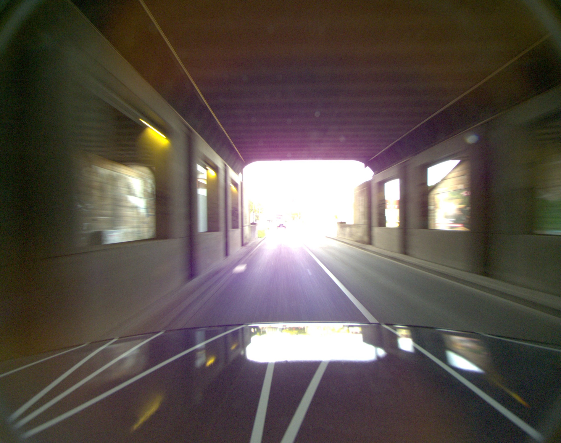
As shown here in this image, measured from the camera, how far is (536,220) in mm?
3900

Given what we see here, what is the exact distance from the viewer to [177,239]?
4279mm

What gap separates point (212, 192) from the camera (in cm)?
709

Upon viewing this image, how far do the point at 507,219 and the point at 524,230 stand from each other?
383 mm

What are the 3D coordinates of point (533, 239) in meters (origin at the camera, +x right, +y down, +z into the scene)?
(4.98, 0.32, 3.89)

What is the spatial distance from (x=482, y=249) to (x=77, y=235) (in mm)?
7852

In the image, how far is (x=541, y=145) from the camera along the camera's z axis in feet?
12.8

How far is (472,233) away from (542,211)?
1.33 m

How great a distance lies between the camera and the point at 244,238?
458 inches

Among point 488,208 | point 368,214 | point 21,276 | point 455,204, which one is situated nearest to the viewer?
point 21,276

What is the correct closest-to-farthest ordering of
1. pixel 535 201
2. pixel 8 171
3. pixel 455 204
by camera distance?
1. pixel 8 171
2. pixel 535 201
3. pixel 455 204

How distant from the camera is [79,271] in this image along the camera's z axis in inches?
87.1

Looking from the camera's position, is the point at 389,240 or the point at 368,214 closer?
the point at 389,240

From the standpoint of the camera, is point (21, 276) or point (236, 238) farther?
point (236, 238)

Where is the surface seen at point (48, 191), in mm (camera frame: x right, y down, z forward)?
(-2278, -309, 1922)

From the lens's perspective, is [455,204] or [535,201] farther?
[455,204]

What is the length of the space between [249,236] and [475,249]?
1100cm

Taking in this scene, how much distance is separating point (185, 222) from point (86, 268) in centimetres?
264

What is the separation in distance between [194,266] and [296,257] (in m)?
4.93

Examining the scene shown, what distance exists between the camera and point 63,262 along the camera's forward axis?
2051 mm

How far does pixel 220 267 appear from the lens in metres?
6.95

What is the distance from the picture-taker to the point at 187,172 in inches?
197

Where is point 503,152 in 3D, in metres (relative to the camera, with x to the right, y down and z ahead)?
(4.97, -1.60, 4.41)
